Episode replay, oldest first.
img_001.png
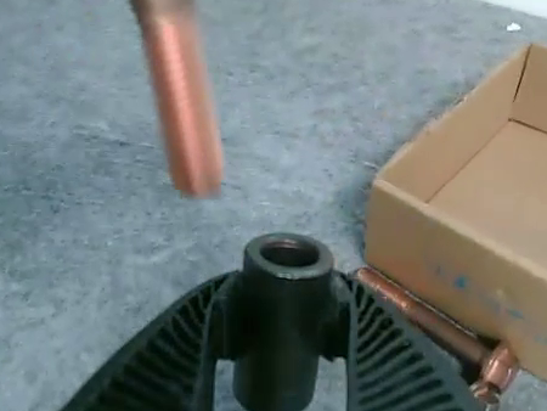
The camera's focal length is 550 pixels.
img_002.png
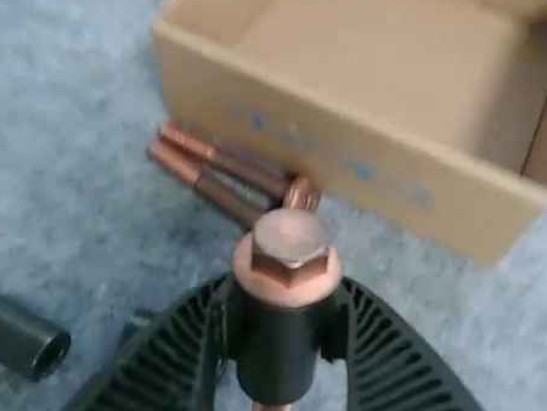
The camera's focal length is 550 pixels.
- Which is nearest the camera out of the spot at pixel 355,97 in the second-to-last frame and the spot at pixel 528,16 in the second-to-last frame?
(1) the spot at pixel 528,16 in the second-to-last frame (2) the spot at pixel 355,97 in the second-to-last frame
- (2) the spot at pixel 355,97 in the second-to-last frame
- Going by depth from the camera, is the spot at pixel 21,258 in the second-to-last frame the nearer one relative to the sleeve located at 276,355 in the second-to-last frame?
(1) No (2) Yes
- (1) No
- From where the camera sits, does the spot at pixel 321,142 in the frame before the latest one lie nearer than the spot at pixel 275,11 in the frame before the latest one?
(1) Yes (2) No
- (1) Yes
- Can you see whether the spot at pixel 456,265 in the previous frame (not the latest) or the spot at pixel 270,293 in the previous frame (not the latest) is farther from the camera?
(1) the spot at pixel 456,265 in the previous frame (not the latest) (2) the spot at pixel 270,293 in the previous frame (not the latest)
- (1) the spot at pixel 456,265 in the previous frame (not the latest)
